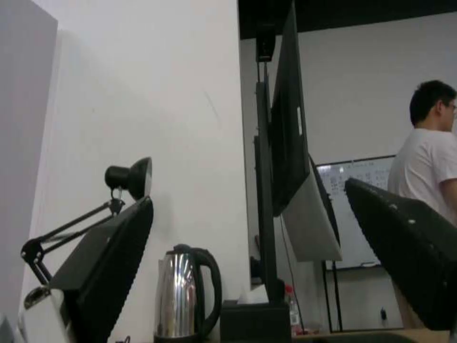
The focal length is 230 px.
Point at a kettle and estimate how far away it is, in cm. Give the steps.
Pixel: (181, 322)
Edges: (156, 293), (221, 295)
Size in the image = √((221 − 156)² + (295 − 293)²) = 65 px
Actual size ≈ 20.3 cm
Distance = focal length × actual size ÷ size in the image = 230 × 20.3 ÷ 65 = 71.8 cm
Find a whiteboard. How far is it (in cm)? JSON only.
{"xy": [372, 170], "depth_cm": 261.4}
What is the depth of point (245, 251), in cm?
83.6
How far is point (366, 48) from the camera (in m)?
2.772
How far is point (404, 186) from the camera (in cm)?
120.9
